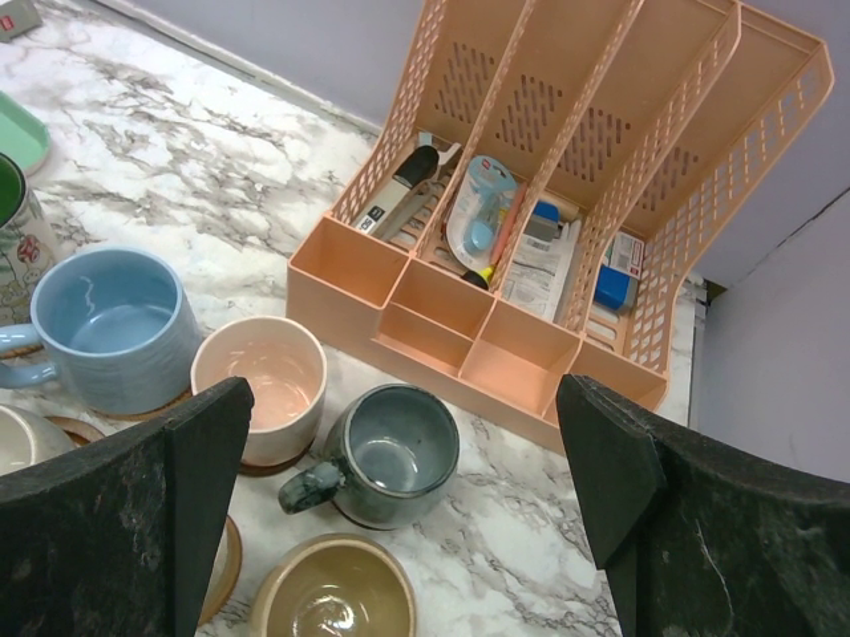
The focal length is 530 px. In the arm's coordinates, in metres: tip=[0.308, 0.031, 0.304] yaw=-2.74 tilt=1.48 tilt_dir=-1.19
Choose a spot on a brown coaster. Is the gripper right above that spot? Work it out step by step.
Brown coaster: at (222, 589)
Going straight down, the gripper lands at: (330, 534)
Offset right in the image ≈ -0.062 m
Offset up in the image ≈ -0.020 m
Image right, in the arm's axes = (cos(yaw), sin(yaw)) = (cos(-2.74), sin(-2.74)) = (-0.920, -0.391)
Image up, in the arm's axes = (-sin(yaw), cos(yaw)) = (0.391, -0.920)
Move = offset right × image right + offset up × image up = -0.062 × (-0.920, -0.391) + (-0.020) × (0.391, -0.920) = (0.049, 0.043) m
Target = tip + move = (0.308, 0.031) + (0.049, 0.043) = (0.357, 0.074) m
Length of the move = √(0.049² + 0.043²) = 0.065 m
Lined up (within 0.02 m)? 0.065 ≥ 0.02, so no
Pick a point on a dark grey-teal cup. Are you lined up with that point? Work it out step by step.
Dark grey-teal cup: at (388, 467)
Going straight down, the gripper lands at: (330, 534)
Offset right in the image ≈ 0.048 m
Offset up in the image ≈ 0.071 m
Image right, in the arm's axes = (cos(yaw), sin(yaw)) = (cos(-2.74), sin(-2.74)) = (-0.920, -0.391)
Image up, in the arm's axes = (-sin(yaw), cos(yaw)) = (0.391, -0.920)
Move = offset right × image right + offset up × image up = 0.048 × (-0.920, -0.391) + 0.071 × (0.391, -0.920) = (-0.016, -0.084) m
Target = tip + move = (0.308, 0.031) + (-0.016, -0.084) = (0.292, -0.053) m
Length of the move = √((-0.016)² + (-0.084)²) = 0.086 m
Lined up (within 0.02 m)? 0.086 ≥ 0.02, so no
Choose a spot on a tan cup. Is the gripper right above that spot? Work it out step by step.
Tan cup: at (267, 351)
Going straight down, the gripper lands at: (330, 534)
Offset right in the image ≈ -0.057 m
Offset up in the image ≈ 0.137 m
Image right, in the arm's axes = (cos(yaw), sin(yaw)) = (cos(-2.74), sin(-2.74)) = (-0.920, -0.391)
Image up, in the arm's axes = (-sin(yaw), cos(yaw)) = (0.391, -0.920)
Move = offset right × image right + offset up × image up = -0.057 × (-0.920, -0.391) + 0.137 × (0.391, -0.920) = (0.106, -0.104) m
Target = tip + move = (0.308, 0.031) + (0.106, -0.104) = (0.414, -0.073) m
Length of the move = √(0.106² + (-0.104)²) = 0.148 m
Lined up (within 0.02 m)? 0.148 ≥ 0.02, so no
